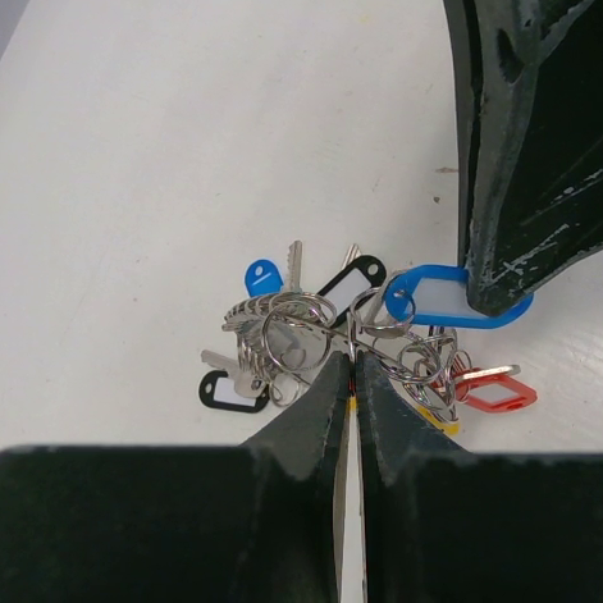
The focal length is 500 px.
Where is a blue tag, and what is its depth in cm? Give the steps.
Pixel: (439, 298)
Edge pixels: (456, 326), (460, 266)
Apparent size = sqrt((460 - 456)**2 + (326 - 266)**2) = 60 px
True size ~ 1.9 cm
Distance from the camera = focal length * true size / apparent size = 500 * 1.9 / 60 = 15.8 cm
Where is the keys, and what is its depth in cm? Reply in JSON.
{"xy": [292, 328], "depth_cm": 18.4}
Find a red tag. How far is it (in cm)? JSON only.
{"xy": [490, 392], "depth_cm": 22.8}
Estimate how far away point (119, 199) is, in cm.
36.0
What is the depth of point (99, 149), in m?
0.38
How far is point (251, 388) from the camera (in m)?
0.28
